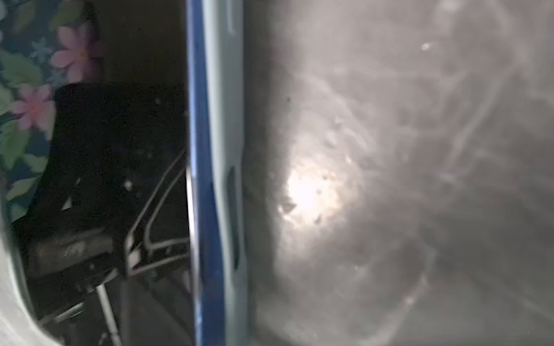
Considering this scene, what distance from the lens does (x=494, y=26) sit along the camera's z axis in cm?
6.4

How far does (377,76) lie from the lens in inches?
2.85

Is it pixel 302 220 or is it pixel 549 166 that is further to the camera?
pixel 302 220

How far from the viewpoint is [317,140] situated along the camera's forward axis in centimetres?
8.0

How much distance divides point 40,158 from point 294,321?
6.9 centimetres

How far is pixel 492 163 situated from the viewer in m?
0.070

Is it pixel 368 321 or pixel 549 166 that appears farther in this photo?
pixel 368 321

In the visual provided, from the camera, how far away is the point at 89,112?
96 mm

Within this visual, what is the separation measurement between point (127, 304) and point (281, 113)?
0.061m

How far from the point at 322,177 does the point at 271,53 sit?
0.023m

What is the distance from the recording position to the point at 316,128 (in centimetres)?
8.0

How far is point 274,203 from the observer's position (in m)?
0.089

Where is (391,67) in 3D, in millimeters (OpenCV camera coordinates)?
(17, -16, 71)

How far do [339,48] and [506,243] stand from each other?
3.9 centimetres

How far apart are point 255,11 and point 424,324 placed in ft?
0.198

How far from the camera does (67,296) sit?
0.109 meters

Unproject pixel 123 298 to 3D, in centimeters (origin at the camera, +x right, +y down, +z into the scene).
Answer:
(-3.8, 2.9, 10.6)

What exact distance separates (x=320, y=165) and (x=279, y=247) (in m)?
0.020

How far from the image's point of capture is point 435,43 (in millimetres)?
68

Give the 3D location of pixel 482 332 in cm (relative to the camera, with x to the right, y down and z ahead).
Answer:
(3.4, 2.5, 7.9)

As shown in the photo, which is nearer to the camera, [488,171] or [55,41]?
[488,171]
